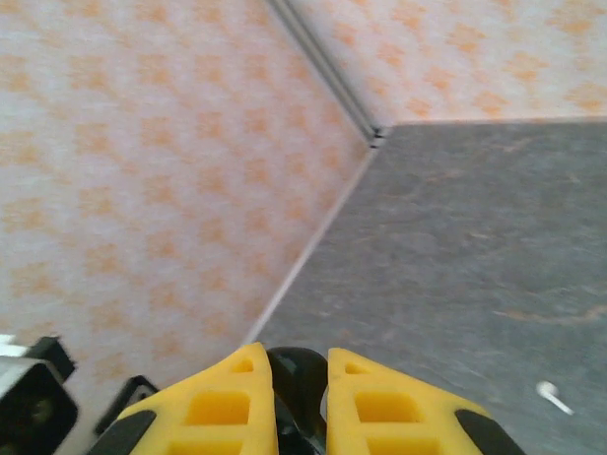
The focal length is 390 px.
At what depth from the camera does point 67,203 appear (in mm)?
565

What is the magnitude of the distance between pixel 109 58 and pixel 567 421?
2.378ft

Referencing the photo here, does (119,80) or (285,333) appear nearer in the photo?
(119,80)

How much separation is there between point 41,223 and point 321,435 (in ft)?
1.963

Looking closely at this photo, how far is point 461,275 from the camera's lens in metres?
0.532

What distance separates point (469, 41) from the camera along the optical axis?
56.6cm

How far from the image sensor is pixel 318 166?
2.748 feet

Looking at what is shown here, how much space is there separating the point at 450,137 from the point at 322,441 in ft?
2.289

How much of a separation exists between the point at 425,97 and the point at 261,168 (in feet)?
1.108

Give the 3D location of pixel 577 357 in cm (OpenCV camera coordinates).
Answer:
(28.6, 13.6, 39.9)

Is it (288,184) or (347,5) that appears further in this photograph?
(288,184)

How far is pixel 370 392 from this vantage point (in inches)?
2.77

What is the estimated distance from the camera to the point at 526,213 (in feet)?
1.722

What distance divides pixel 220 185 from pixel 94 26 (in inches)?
12.03

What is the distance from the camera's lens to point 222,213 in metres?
0.721

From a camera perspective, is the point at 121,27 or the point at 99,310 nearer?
the point at 121,27

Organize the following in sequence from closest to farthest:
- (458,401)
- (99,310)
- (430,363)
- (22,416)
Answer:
(458,401) → (22,416) → (430,363) → (99,310)

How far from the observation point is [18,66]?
50.1 centimetres

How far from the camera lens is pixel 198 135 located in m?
0.665

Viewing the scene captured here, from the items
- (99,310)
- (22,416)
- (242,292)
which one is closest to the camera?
(22,416)

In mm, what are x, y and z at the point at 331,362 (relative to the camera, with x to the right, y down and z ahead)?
(6, 29, 82)

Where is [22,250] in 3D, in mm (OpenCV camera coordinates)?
(-399, 33, 542)

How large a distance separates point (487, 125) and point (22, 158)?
72.3 cm
